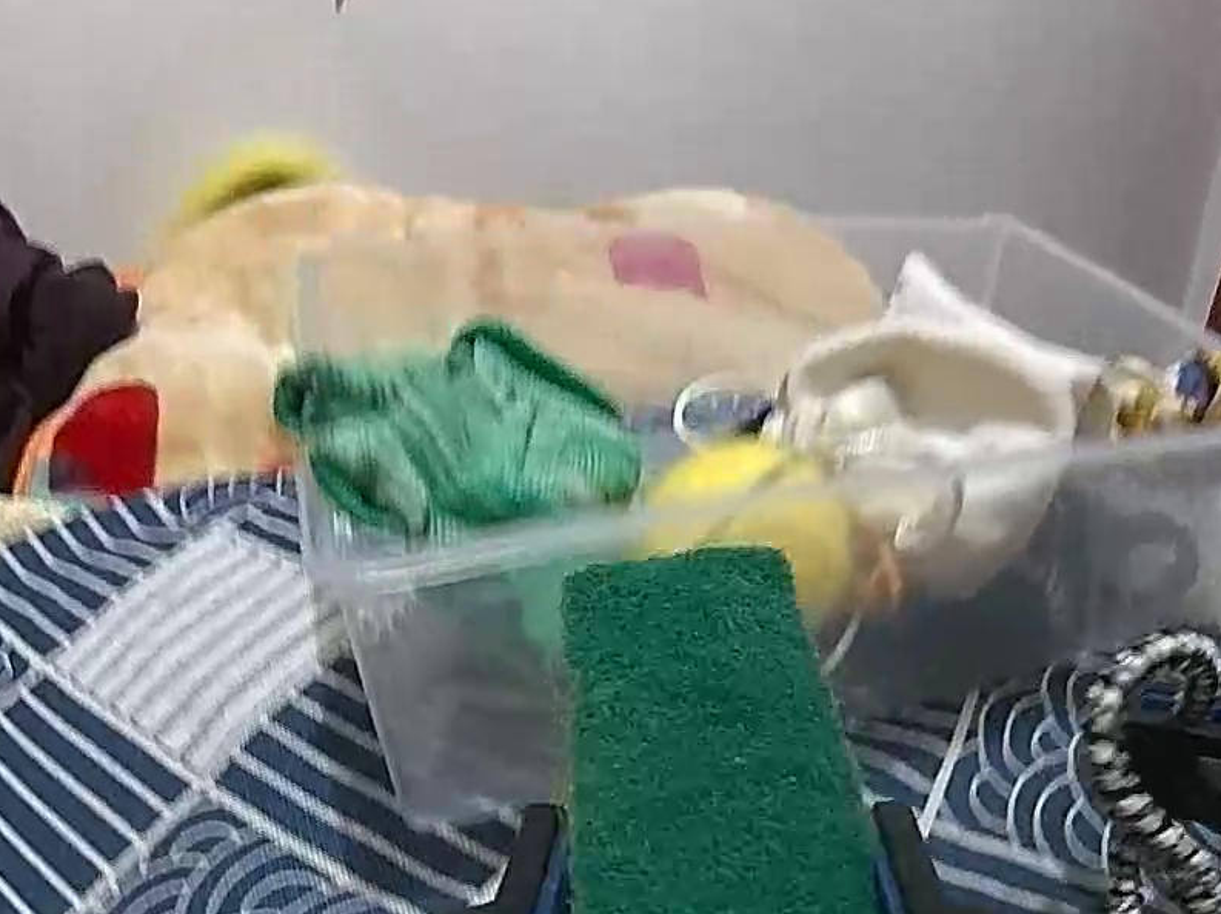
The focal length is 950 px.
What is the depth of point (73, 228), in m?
1.153
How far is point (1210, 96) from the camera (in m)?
1.844
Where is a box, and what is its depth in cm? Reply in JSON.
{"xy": [1154, 534], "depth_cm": 22.0}
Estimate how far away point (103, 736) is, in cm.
19.5
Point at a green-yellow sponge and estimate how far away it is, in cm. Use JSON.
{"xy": [718, 825], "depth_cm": 10.7}
